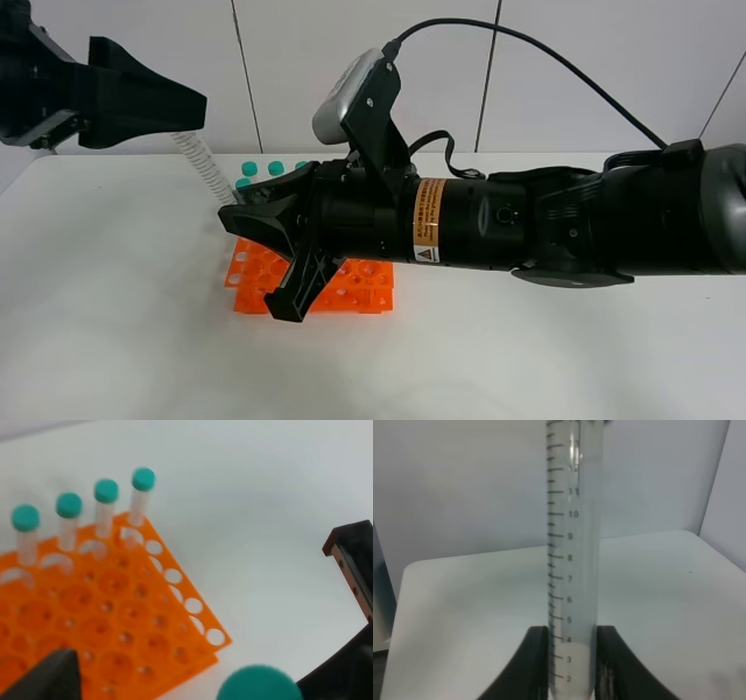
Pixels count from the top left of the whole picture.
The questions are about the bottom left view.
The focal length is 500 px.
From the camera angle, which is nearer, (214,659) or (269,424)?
(214,659)

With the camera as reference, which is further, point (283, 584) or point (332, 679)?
point (283, 584)

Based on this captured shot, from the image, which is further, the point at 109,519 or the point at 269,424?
the point at 269,424

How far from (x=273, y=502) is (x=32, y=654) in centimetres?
34.2

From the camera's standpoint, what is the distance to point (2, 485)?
561mm

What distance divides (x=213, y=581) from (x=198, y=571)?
19 millimetres

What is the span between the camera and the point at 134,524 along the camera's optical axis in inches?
19.01

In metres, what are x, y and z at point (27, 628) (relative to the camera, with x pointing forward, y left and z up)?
(0.410, 0.128, -0.055)

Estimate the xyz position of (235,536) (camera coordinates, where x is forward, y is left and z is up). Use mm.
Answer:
(564, -56, 27)

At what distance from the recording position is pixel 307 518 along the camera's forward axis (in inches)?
23.80

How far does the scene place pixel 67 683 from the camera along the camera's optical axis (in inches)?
4.41

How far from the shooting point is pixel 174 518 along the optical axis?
560mm

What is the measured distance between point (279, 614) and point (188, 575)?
102 mm

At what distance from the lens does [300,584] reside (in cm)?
54.6

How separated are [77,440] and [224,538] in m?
0.225

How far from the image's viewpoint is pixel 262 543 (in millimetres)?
567

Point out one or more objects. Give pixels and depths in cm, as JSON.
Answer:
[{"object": "rack", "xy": [101, 641], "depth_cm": 41.9}]

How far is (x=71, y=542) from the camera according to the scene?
0.441 meters
